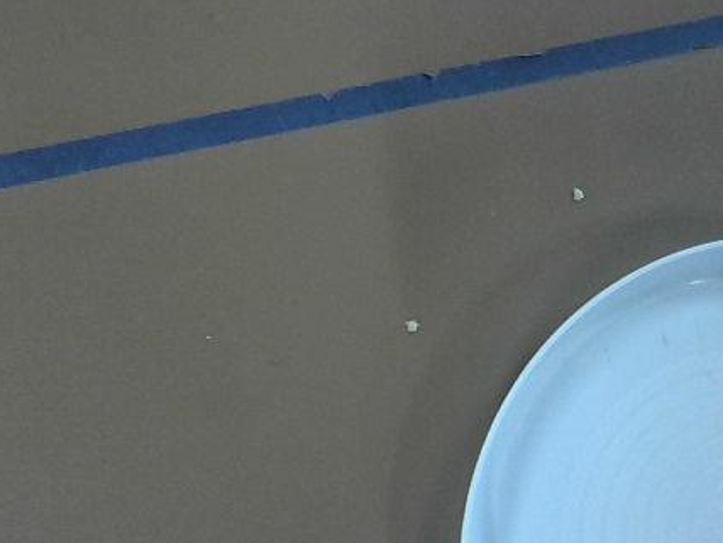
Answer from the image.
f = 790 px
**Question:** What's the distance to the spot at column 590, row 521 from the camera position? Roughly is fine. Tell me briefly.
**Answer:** Depth: 240 millimeters.

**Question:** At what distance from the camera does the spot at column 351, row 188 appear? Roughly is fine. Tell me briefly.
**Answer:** About 235 millimeters from the camera.

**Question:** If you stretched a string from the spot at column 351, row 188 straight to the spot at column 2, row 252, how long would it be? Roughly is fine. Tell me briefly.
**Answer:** roughly 102 millimeters

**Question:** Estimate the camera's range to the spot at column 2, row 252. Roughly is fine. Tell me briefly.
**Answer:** Looks like 225 millimeters.

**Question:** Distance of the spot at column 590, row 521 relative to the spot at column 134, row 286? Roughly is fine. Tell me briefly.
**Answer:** Straight line: 152 millimeters.

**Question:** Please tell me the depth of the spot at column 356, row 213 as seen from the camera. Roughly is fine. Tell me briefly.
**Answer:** Somewhere near 235 millimeters.

